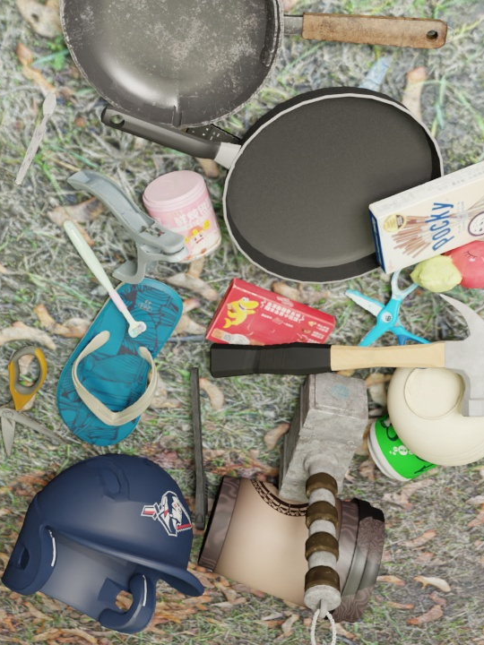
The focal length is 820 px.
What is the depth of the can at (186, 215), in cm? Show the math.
Edge pixels: (167, 172), (195, 260)
True span ≈ 9.7 cm
Apparent span = √((195 - 167)² + (260 - 172)²) = 92 px
Depth = focal length × true span / apparent span = 820 × 9.7 / 92 = 86.5 cm
